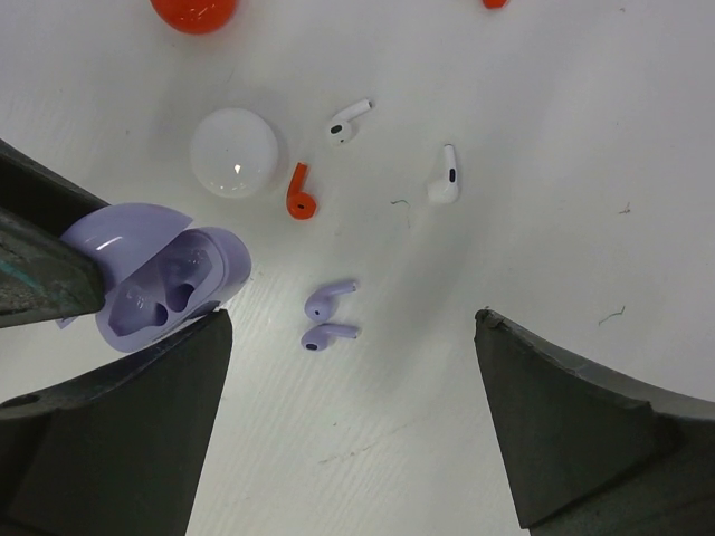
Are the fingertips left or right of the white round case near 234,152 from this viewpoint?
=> Right.
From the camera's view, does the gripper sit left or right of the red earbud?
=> Right.
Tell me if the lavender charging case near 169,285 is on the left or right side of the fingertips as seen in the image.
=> Left.
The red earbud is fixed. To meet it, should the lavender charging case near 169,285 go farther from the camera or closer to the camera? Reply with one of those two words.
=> Farther.
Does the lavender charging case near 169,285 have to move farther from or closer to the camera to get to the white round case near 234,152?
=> Farther.
